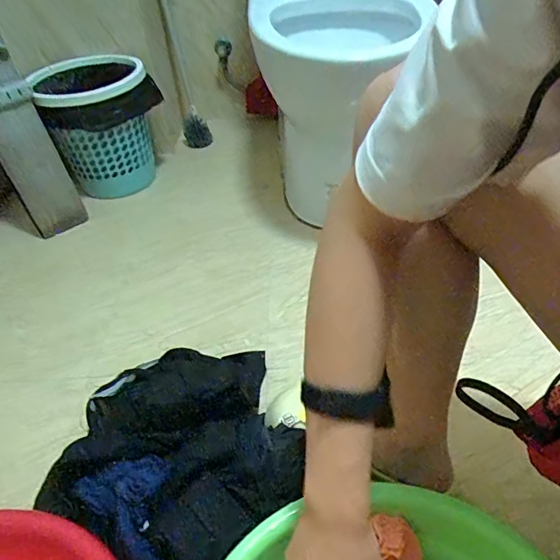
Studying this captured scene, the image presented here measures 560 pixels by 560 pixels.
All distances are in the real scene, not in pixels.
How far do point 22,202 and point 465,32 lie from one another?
1.072 meters

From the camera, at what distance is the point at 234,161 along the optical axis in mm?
1494

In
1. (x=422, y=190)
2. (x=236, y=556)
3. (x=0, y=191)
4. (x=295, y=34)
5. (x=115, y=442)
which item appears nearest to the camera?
(x=422, y=190)

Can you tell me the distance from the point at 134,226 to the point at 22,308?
29.0 cm

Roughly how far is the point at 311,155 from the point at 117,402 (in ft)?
1.960

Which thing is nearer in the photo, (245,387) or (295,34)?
(245,387)

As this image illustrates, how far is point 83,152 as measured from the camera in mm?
1034

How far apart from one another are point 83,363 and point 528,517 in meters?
0.692

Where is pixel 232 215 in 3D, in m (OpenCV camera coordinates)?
(-0.110, -0.151, 1.080)

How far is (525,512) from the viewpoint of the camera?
1.910 feet

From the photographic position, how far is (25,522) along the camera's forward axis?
19.10 inches

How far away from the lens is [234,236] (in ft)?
3.321

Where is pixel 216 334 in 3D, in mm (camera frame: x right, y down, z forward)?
(-111, 96, 817)

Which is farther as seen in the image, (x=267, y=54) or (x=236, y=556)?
(x=267, y=54)

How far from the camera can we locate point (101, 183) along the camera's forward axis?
1.123 meters

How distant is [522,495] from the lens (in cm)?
59.3

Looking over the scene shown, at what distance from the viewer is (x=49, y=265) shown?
937mm

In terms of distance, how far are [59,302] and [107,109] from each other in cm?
45.9

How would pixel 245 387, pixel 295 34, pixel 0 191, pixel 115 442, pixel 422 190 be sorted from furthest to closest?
pixel 0 191, pixel 295 34, pixel 245 387, pixel 115 442, pixel 422 190

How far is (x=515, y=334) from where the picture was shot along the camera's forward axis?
2.503 feet

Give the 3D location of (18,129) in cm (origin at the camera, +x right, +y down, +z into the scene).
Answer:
(-53.0, -30.6, 93.9)

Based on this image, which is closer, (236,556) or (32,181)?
(236,556)

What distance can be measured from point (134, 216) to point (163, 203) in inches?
2.85
